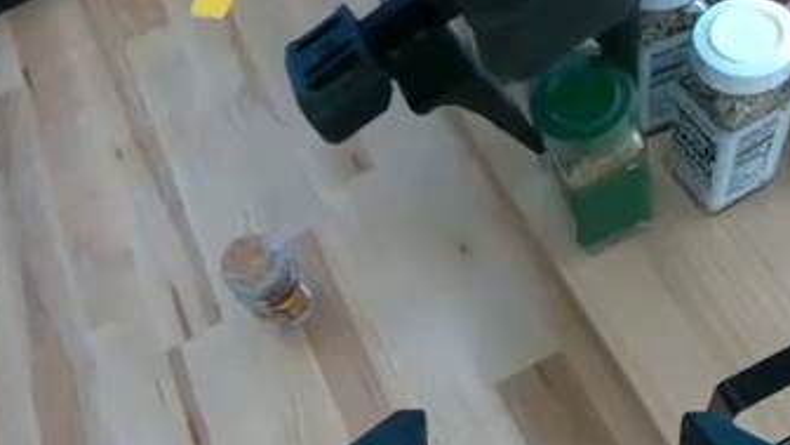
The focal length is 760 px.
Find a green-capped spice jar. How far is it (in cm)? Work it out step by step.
Pixel: (584, 93)
Edge pixels: (551, 165), (641, 132)
Size in pixels = sqrt((641 - 551)^2 + (165 - 132)^2) = 96 px
Physical size ≈ 4.1 cm
Depth = focal length * physical size / size in pixels = 760 * 4.1 / 96 = 32.5 cm
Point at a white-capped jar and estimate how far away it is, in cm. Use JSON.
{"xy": [741, 83], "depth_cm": 32.0}
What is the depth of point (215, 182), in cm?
53.6
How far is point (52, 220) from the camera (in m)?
0.547
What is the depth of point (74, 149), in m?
0.573
